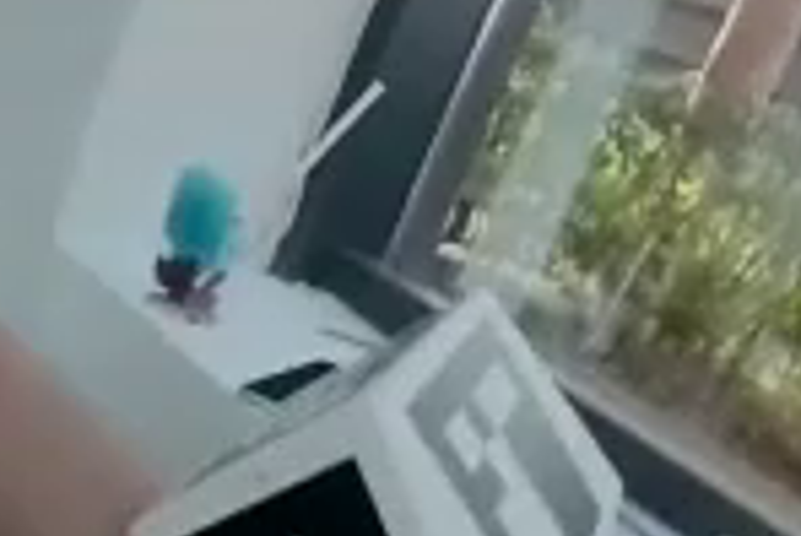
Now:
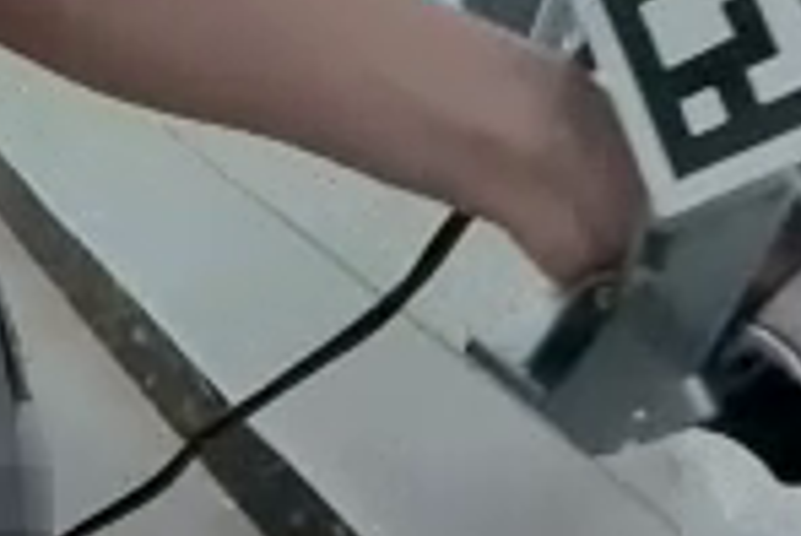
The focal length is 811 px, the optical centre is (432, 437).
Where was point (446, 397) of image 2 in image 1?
out of view
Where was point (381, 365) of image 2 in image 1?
out of view
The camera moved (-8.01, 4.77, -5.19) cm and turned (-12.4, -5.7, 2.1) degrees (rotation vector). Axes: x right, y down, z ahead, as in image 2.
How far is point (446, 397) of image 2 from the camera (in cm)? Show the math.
Same point in image 1: out of view, so can't triangulate
Depth by eye: about 59.3 cm
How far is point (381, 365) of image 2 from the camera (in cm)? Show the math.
Same point in image 1: out of view, so can't triangulate
Depth by eye: about 63.3 cm
